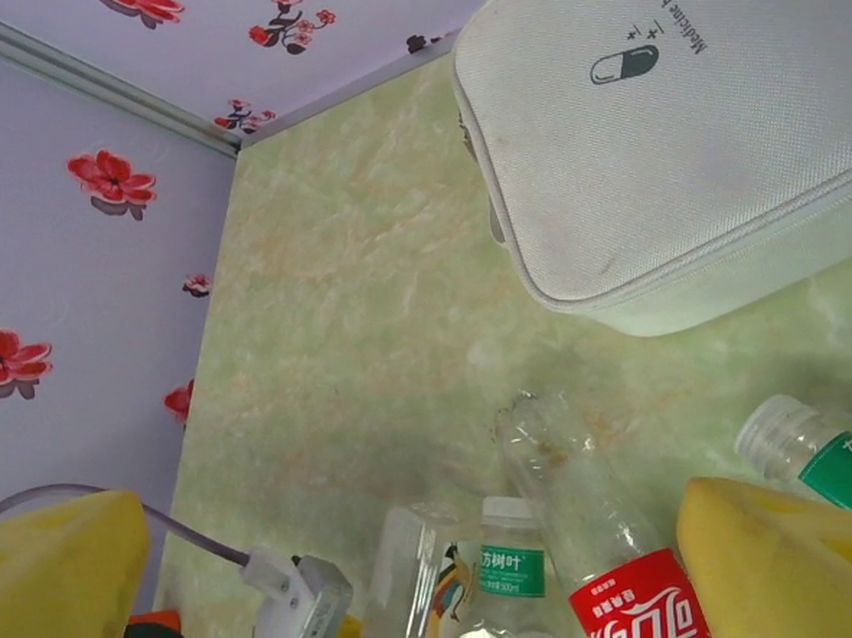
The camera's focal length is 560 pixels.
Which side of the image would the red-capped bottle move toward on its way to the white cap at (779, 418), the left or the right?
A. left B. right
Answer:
B
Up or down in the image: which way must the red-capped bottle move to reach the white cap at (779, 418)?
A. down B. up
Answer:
B
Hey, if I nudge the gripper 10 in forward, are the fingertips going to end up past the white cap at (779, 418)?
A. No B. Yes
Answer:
B
